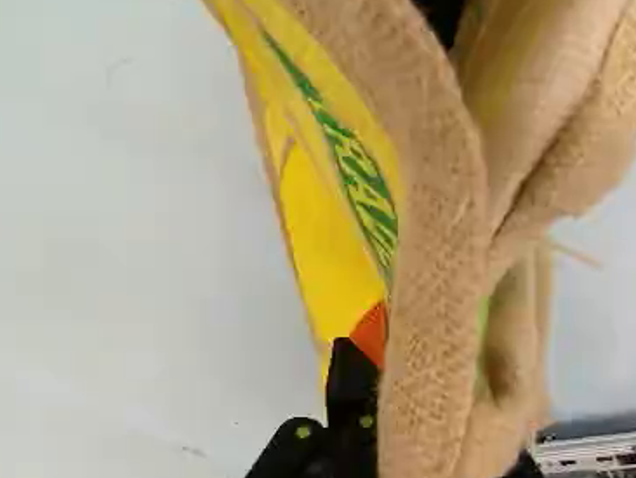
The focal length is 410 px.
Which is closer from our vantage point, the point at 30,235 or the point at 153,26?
the point at 153,26

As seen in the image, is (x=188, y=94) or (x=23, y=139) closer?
(x=188, y=94)

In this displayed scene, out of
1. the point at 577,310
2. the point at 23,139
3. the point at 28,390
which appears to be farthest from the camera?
the point at 28,390

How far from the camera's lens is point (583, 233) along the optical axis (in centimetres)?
48.9

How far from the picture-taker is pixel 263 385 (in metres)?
0.67

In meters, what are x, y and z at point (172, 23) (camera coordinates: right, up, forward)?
(-0.160, 0.245, 0.519)

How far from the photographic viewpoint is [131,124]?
0.57 metres

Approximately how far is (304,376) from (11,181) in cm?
48.2

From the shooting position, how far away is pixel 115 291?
0.66 metres

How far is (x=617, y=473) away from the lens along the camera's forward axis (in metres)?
0.49

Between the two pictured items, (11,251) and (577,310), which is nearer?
(577,310)

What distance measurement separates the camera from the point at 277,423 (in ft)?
2.28

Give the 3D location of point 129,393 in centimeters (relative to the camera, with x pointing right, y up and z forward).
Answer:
(-29.9, -25.2, 72.6)

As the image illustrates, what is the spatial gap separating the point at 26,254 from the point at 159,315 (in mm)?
200

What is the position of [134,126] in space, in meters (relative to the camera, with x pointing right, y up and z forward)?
(-0.222, 0.140, 0.572)

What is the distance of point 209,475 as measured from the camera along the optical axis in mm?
758

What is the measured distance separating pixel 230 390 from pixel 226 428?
0.08m

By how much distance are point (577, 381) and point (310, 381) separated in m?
0.41

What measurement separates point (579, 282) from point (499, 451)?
0.51 meters

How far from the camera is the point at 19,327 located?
720 mm

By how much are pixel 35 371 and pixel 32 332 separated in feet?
0.24

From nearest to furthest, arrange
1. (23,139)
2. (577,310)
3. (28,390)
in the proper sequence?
(577,310)
(23,139)
(28,390)

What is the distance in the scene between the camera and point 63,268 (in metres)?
0.67
